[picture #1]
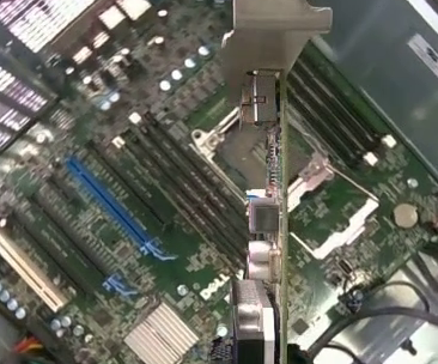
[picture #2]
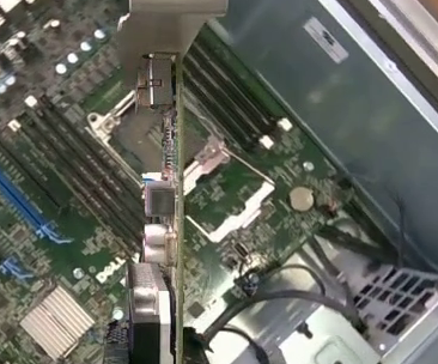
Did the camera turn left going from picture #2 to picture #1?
Yes.

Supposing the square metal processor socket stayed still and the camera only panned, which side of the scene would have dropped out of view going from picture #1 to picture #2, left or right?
Left.

